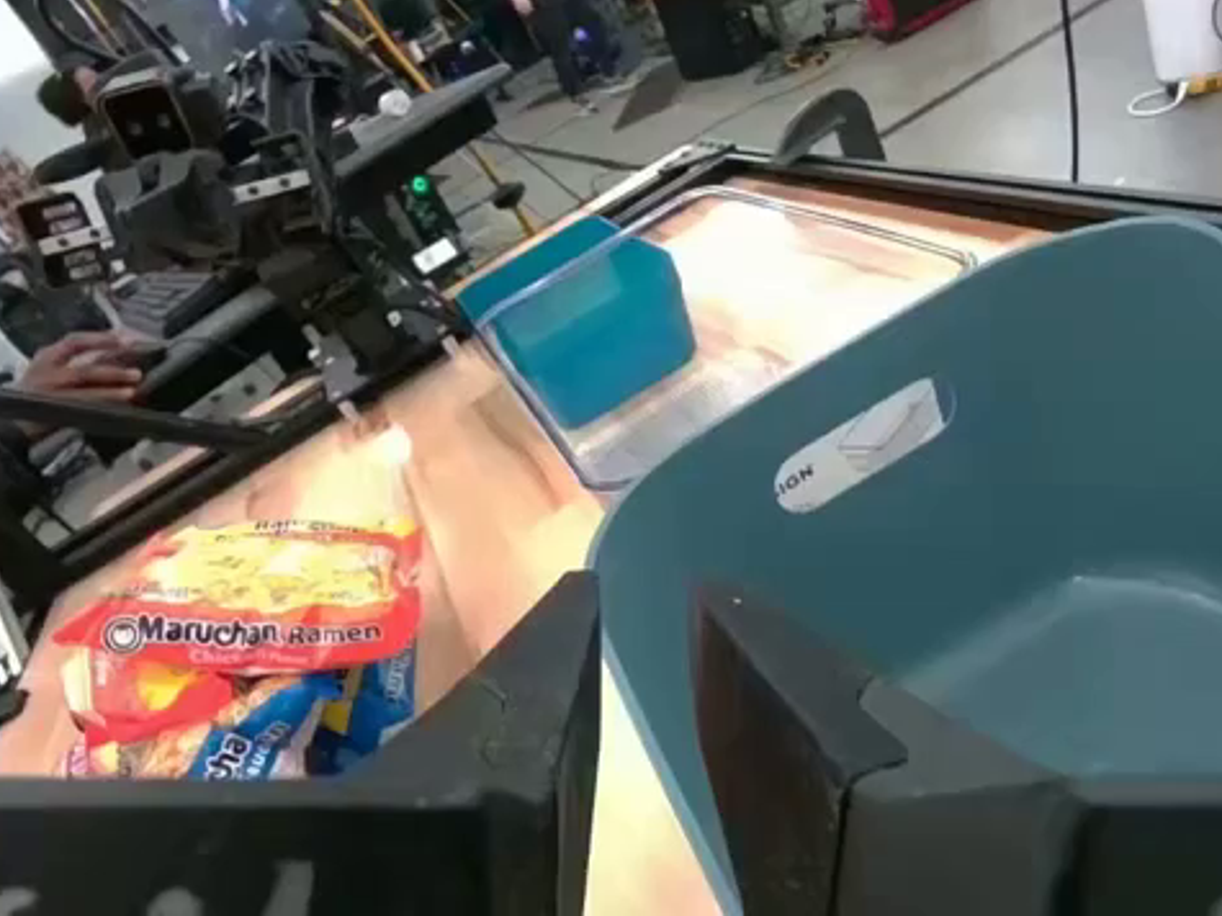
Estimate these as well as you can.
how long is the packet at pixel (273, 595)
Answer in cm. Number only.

12.3

